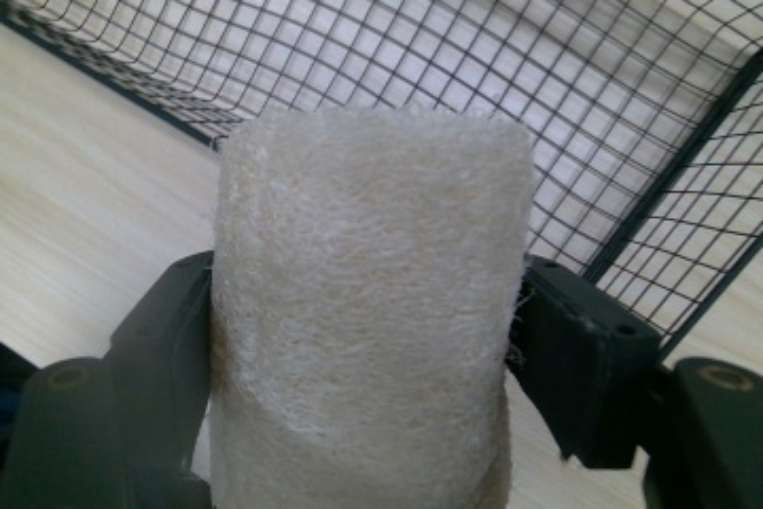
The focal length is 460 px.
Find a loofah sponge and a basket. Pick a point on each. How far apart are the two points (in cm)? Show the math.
Loofah sponge: pixel (378, 198), depth ≈ 6.7 cm
Basket: pixel (630, 79), depth ≈ 20.9 cm
Offset across the image ≈ 15.2 cm
Depth offset = 20.9 - 6.7 = 14.2 cm
Total distance = sqrt(offset across the image^2 + depth offset^2) = sqrt(15.2^2 + 14.2^2) = 20.8 cm
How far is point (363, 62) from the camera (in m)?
0.232
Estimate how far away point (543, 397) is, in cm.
8.4
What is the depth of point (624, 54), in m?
0.208
